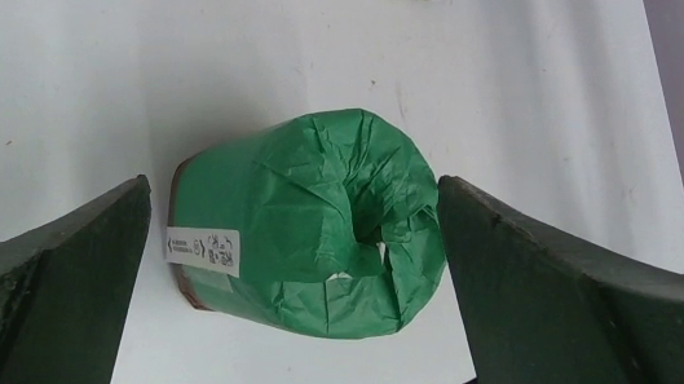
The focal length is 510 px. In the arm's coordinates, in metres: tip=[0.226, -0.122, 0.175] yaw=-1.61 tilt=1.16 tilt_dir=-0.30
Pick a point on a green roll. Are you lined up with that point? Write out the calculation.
Green roll: at (303, 230)
Where the gripper would land, going straight down: (140, 205)
Offset right in the picture: about 0.035 m
Offset up in the picture: about -0.015 m
Picture right, in the arm's axes = (cos(yaw), sin(yaw)) = (cos(-1.61), sin(-1.61)) = (-0.039, -0.999)
Picture up, in the arm's axes = (-sin(yaw), cos(yaw)) = (0.999, -0.039)
Move = offset right * picture right + offset up * picture up = 0.035 * (-0.039, -0.999) + (-0.015) * (0.999, -0.039) = (-0.016, -0.034) m
Target = tip + move = (0.226, -0.122) + (-0.016, -0.034) = (0.210, -0.156) m
Length of the move = sqrt((-0.016)^2 + (-0.034)^2) = 0.038 m
Lined up (within 0.02 m)? 0.038 >= 0.02, so no
